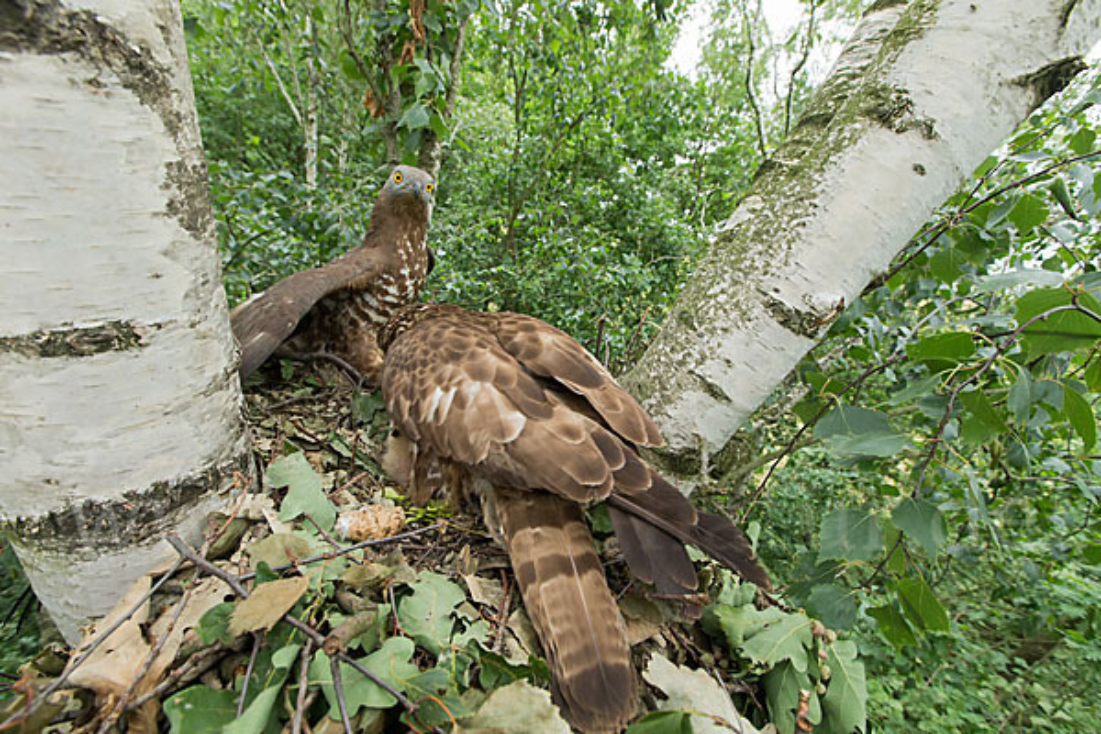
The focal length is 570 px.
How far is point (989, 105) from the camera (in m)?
0.323
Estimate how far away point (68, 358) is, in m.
0.246
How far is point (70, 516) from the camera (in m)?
0.268
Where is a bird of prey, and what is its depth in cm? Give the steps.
Location: (347, 287)
Edge pixels: (241, 378), (433, 200)
Size in pixels = √((433 − 241)² + (378 − 200)²) = 262 px
True size ≈ 29.0 cm
Distance = focal length × true size / size in pixels = 570 × 29.0 / 262 = 63.1 cm
